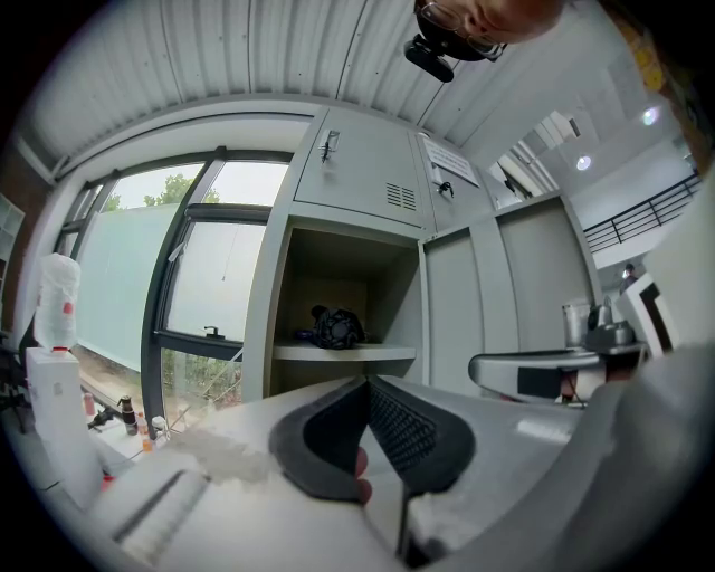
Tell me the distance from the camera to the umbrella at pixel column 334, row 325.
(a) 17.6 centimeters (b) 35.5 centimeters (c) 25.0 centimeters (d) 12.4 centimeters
c

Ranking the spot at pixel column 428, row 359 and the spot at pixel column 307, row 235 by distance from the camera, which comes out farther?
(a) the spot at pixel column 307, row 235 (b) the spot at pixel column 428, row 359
a

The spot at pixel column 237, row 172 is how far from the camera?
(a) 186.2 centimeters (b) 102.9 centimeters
b

